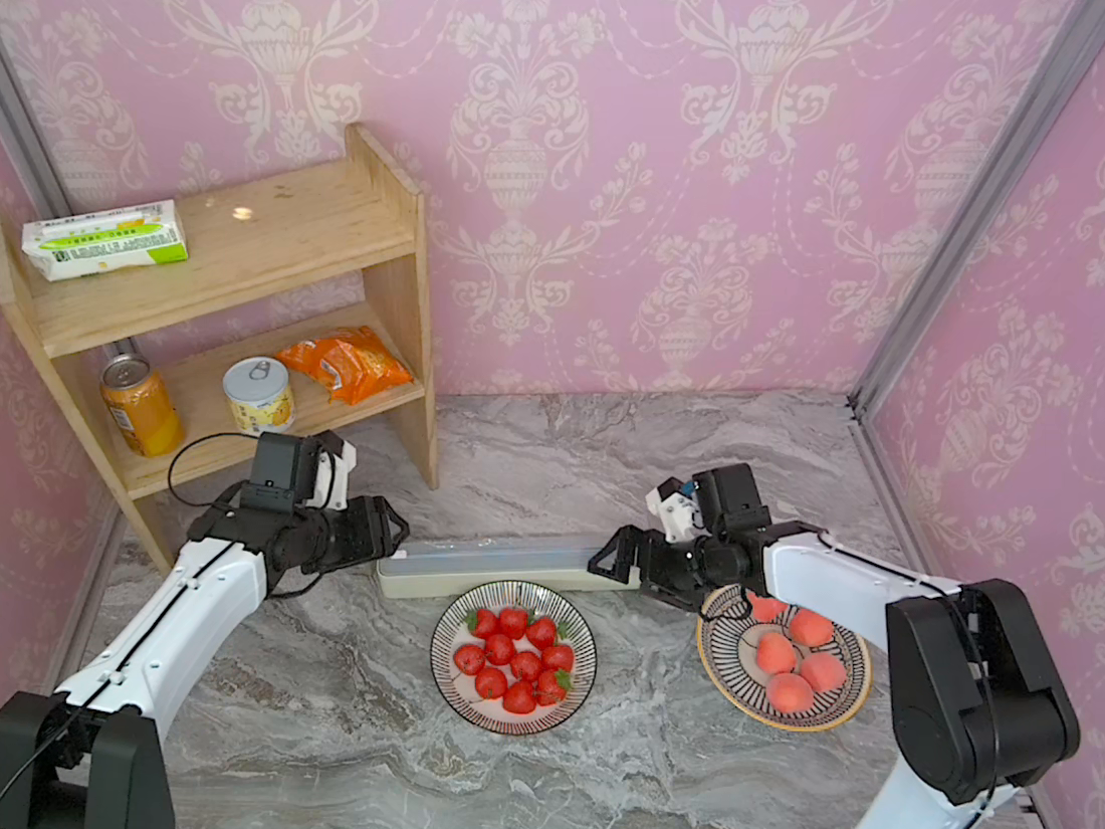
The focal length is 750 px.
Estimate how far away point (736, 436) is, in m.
1.19
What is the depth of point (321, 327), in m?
1.02
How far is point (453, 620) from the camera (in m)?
0.94
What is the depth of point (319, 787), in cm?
84.9
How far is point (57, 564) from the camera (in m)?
0.98
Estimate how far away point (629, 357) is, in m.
1.20
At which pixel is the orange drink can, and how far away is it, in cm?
(140, 402), 79.8 cm
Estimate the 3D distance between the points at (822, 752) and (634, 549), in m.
0.32
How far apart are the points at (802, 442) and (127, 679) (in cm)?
103.6
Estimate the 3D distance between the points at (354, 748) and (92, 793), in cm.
47.8
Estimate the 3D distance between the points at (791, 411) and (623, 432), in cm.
28.3
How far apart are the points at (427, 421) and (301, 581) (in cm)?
27.9
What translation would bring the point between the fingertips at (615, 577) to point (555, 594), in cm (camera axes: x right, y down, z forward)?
-7.6, 2.3, 0.7
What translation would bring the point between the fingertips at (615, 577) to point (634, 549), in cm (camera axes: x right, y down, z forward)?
0.5, -4.5, -8.6
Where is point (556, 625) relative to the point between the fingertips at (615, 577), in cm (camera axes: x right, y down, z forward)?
-7.6, 6.0, -0.7
